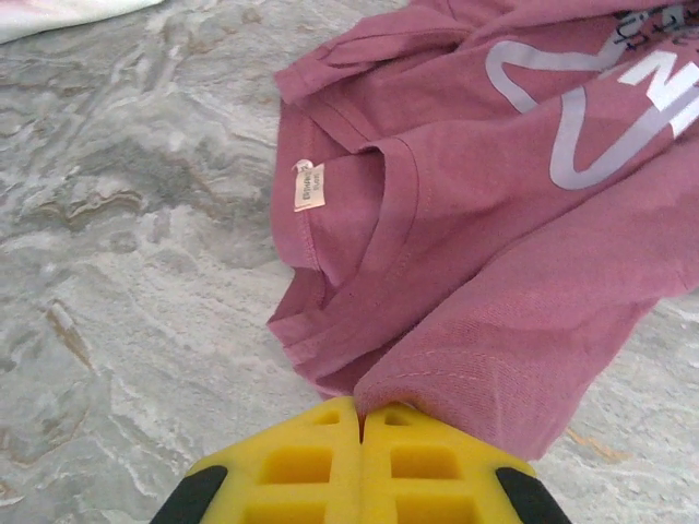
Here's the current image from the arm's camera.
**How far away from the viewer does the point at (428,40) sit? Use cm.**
It's about 26.7 centimeters away.

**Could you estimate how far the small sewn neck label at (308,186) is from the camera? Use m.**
Around 0.245 meters.

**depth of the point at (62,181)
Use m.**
It's 0.287 meters away.

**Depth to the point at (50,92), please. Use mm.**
310 millimeters.

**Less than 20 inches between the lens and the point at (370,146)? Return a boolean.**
True

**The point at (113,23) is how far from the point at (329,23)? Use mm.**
I get 168 millimeters.

